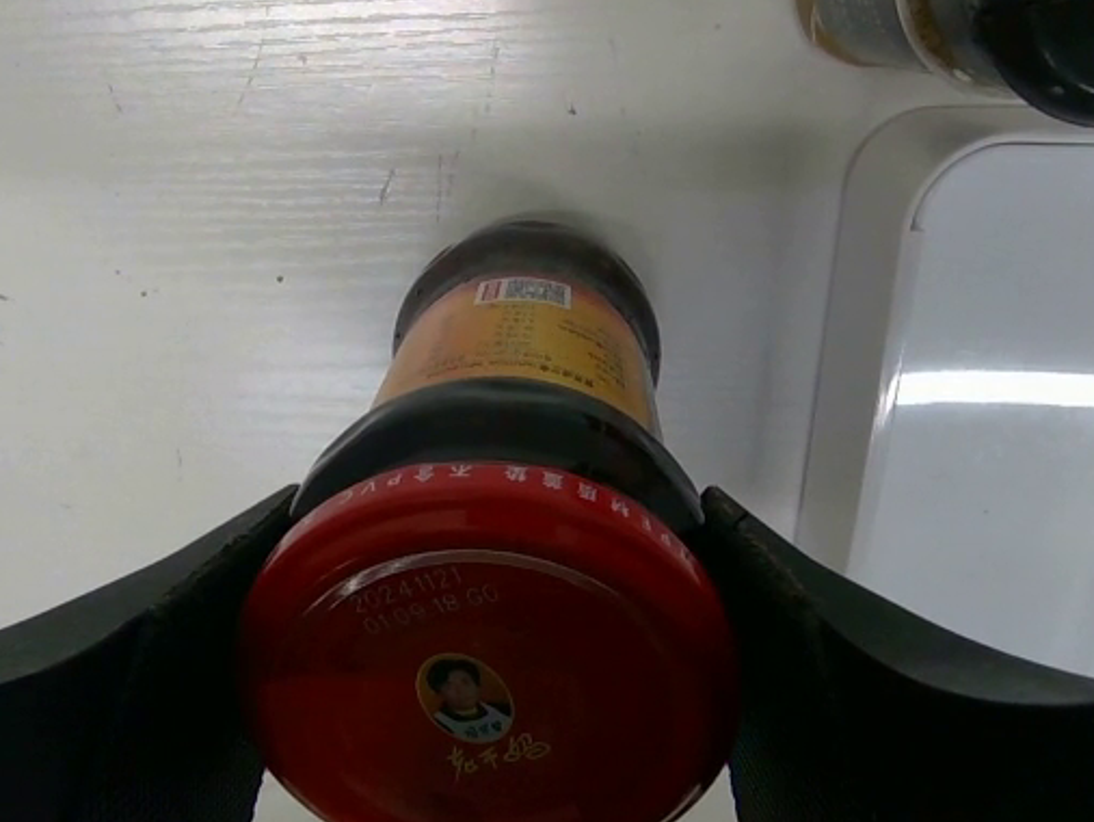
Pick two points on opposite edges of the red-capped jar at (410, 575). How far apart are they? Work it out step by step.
True size: about 6.0 cm
Edges: (246, 615), (698, 507)
Size in pixels = sqrt((698 - 246)^2 + (615 - 507)^2) = 465 px
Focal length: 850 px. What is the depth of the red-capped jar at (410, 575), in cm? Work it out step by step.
Distance from the camera = focal length * true size / size in pixels = 850 * 6.0 / 465 = 11.0 cm
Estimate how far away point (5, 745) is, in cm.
6.2
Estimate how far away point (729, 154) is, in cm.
20.4
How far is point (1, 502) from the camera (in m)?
0.258
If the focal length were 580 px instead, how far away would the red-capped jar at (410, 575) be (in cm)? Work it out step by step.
Distance from the camera = focal length * true size / size in pixels = 580 * 6.0 / 465 = 7.5 cm
